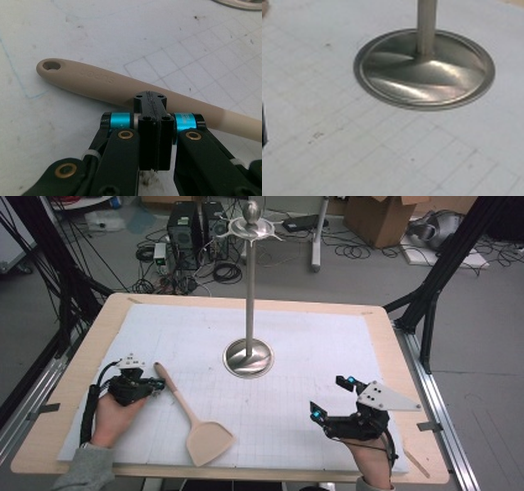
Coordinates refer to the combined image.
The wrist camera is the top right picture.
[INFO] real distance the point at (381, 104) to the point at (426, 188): 10.0 centimetres
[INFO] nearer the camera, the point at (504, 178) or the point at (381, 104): the point at (504, 178)
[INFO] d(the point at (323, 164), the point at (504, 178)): 13.6 centimetres
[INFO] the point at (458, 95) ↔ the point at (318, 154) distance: 13.9 centimetres
